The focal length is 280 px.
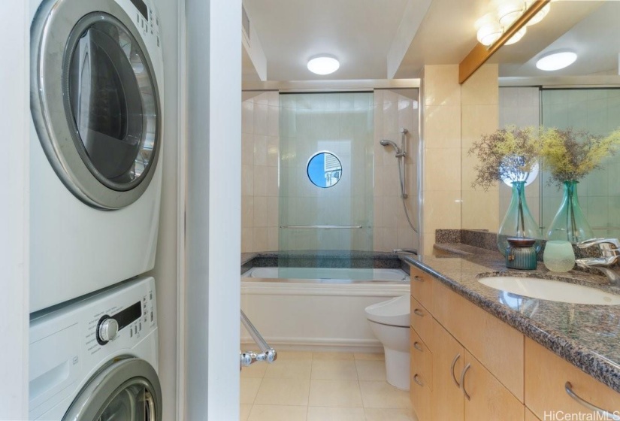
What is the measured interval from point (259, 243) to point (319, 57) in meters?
2.01

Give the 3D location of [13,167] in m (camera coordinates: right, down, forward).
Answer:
(-0.34, -0.05, 0.31)

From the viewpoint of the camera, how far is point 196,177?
670 millimetres

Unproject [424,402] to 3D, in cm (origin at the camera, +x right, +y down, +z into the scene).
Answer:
(53, 90, 129)

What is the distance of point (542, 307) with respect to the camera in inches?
28.6

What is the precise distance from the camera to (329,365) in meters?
2.02

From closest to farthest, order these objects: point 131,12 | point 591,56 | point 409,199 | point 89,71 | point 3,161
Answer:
point 3,161 < point 89,71 < point 131,12 < point 591,56 < point 409,199

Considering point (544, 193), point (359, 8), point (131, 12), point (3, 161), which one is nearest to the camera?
point (3, 161)

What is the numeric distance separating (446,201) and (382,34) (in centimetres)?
156

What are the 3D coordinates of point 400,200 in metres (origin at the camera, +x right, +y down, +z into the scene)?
(1.02, -0.11, 3.11)

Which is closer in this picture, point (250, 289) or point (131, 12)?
point (131, 12)

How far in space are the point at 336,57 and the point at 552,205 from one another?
2.25 metres

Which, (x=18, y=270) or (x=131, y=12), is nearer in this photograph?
(x=18, y=270)

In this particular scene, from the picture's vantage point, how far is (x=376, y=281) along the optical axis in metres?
2.30

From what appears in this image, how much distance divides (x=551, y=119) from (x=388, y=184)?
6.01 ft

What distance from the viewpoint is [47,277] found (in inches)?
17.1

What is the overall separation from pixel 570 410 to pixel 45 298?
0.96 meters

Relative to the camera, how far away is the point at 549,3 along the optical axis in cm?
139

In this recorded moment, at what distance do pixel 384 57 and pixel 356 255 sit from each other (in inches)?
80.6

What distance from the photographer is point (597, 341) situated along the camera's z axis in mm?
527

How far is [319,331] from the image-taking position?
223 centimetres

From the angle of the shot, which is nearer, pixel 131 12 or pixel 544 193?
pixel 131 12

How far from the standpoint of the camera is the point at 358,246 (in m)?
3.04
